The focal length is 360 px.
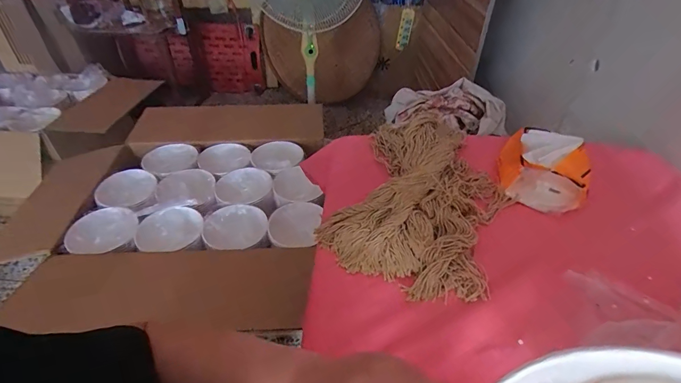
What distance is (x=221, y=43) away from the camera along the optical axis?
7.972 ft

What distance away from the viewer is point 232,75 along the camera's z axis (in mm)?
2628

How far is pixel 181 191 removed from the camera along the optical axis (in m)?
1.007

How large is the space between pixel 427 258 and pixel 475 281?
0.062 metres

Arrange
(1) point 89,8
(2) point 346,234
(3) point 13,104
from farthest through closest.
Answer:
(1) point 89,8, (3) point 13,104, (2) point 346,234

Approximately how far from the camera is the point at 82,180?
134.4 centimetres

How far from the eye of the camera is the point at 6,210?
5.043 ft

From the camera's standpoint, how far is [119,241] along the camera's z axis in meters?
0.935

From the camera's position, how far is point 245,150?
3.960ft

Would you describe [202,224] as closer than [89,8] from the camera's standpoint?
Yes

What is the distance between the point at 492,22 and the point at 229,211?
1.121m

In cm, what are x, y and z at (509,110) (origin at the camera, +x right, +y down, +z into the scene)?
(61.6, -29.6, 131.3)

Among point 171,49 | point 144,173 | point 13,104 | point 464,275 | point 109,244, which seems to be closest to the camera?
point 464,275

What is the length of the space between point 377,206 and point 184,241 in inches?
24.94

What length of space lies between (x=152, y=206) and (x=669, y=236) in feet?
3.440

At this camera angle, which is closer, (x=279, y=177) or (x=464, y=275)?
(x=464, y=275)

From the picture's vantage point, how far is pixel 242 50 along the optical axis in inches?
102.69

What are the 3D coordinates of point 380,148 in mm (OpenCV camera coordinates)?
(73, -78, 649)

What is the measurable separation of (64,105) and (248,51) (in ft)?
4.531

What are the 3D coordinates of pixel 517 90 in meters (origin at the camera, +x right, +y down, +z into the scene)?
(0.651, -0.371, 1.324)

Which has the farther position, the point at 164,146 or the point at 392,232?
the point at 164,146

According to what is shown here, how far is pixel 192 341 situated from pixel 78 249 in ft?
2.683

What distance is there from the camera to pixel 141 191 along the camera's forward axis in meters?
1.089
